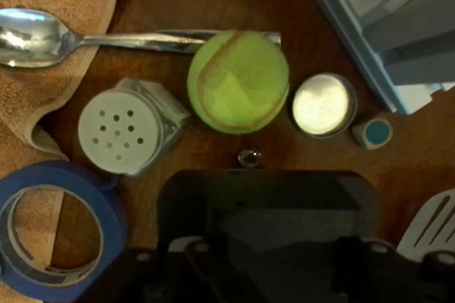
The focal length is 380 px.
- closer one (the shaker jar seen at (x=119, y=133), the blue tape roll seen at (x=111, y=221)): shaker jar
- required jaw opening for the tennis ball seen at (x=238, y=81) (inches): 2.3
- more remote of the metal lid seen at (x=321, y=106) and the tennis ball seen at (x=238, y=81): metal lid
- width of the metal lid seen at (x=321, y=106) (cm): 4.5
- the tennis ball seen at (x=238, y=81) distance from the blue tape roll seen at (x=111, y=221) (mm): 140
